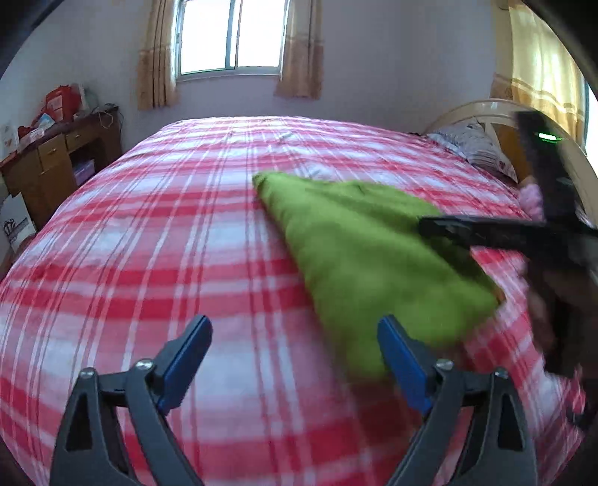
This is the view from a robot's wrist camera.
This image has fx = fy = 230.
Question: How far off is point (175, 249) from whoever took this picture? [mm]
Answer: 230

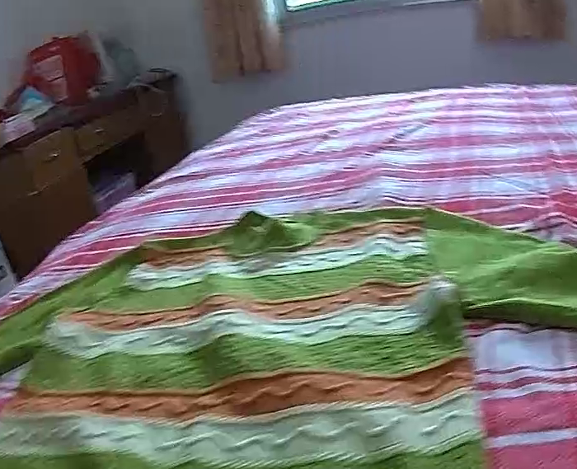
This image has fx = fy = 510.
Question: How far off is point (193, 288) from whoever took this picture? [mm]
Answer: 502

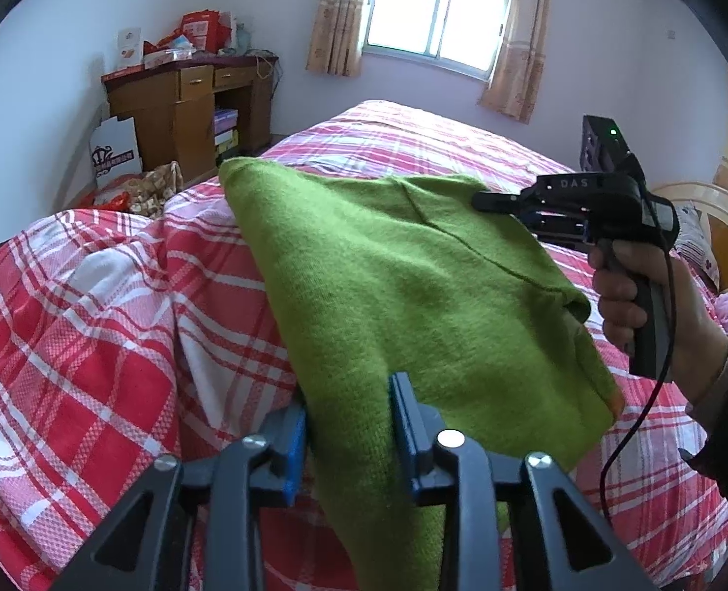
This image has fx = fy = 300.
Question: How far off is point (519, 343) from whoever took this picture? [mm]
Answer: 142

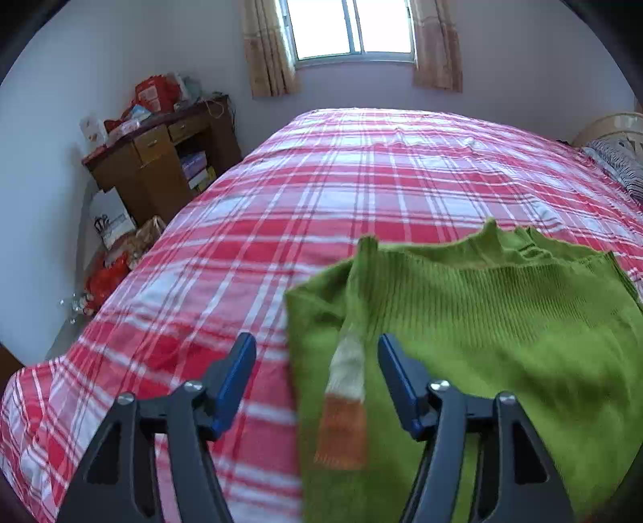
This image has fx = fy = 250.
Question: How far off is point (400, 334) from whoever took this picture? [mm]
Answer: 147

